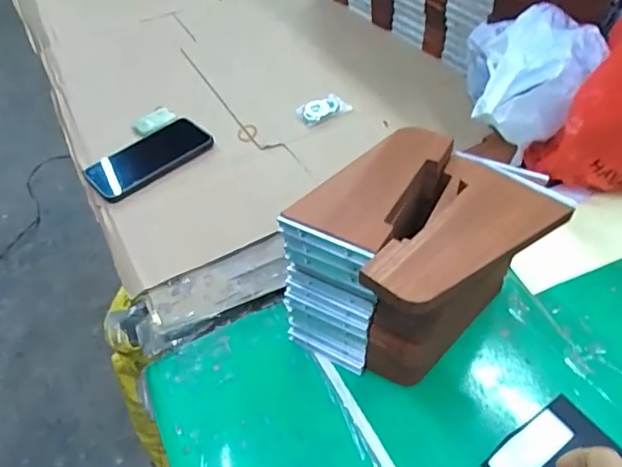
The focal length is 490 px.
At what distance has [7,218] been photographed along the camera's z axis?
1.683 metres

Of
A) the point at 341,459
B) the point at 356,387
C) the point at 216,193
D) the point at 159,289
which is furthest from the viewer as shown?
the point at 216,193

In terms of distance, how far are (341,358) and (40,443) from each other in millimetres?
991

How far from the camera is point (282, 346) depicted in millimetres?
481

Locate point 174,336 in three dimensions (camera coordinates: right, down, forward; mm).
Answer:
(-132, 99, 476)

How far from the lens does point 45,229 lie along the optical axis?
5.117ft

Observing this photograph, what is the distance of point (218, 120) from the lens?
1.225m

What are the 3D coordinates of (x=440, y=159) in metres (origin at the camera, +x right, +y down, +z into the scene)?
(0.105, -0.060, 0.401)

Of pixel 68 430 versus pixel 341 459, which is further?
pixel 68 430

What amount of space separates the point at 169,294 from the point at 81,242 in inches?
45.26

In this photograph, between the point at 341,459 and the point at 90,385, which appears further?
the point at 90,385

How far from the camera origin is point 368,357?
42.2cm

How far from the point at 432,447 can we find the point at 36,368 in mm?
1171

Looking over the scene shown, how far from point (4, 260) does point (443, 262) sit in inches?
62.02

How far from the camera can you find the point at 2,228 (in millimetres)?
1669

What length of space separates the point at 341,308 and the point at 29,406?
1.112 metres

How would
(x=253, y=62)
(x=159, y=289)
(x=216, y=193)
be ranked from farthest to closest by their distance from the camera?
(x=253, y=62), (x=216, y=193), (x=159, y=289)

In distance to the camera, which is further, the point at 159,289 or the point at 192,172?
the point at 192,172

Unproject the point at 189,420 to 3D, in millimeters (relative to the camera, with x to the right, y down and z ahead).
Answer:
(-106, 163, 431)

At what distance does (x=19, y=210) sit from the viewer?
1.710 m

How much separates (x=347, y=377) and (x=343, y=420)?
1.77 inches

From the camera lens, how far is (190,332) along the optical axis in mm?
484

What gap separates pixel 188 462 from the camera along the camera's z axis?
408 mm
